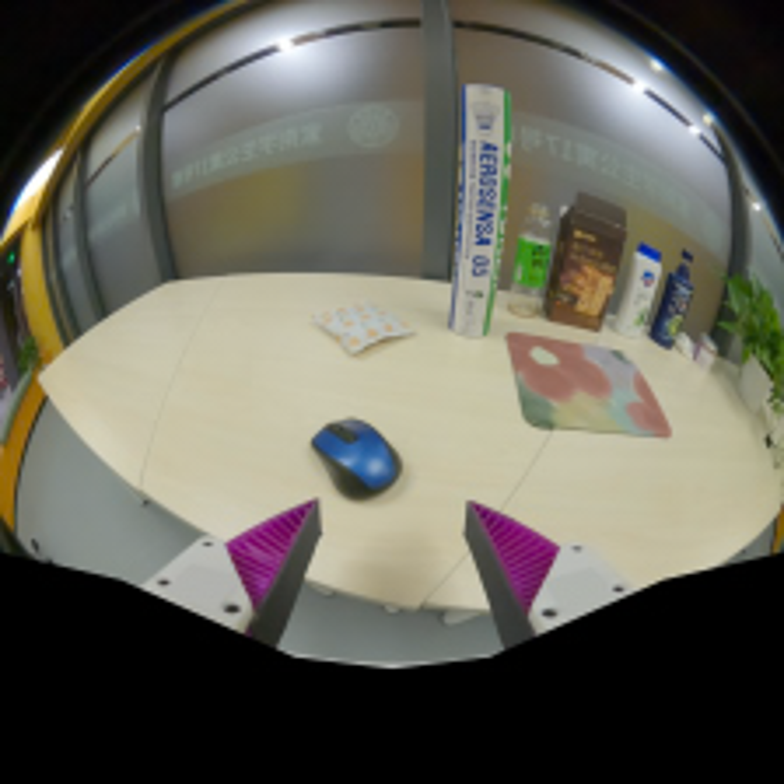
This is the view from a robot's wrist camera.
Supposing the image were spun a quarter turn twice, would the green pack lie to the right or left of the blue computer mouse?
Left

Cutting a strip off one side of this photo to lose the blue computer mouse but keep the green pack, which side should I cut, right or left?
Left

Suppose both were swapped for identical balls at the same spots. Which ball would appear tinier, the green pack or the blue computer mouse?
The green pack

Pulling the blue-white carton located at (638, 295) toward the side edge of the photo it's farthest from: right or left?
Left

Using a camera frame where z increases straight out from the lens, is the z value of the blue computer mouse smaller than that of the green pack?
Yes

